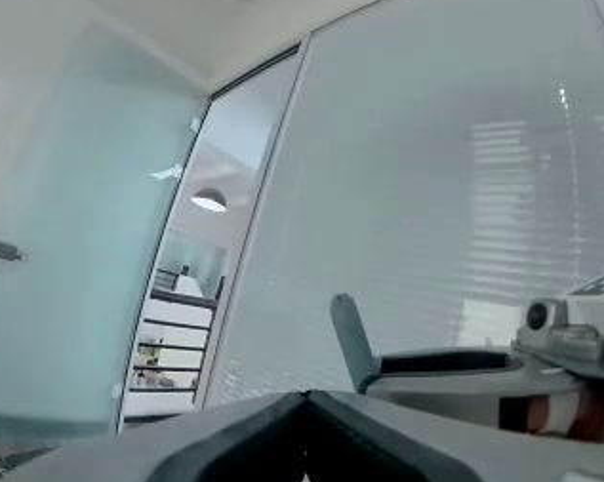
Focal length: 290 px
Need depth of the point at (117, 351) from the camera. 58.4 in
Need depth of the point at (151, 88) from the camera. 60.8 in
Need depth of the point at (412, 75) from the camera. 30.8 in
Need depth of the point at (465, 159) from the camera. 24.1 in
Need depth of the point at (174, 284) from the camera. 81.6 in
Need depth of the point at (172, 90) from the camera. 64.7 in
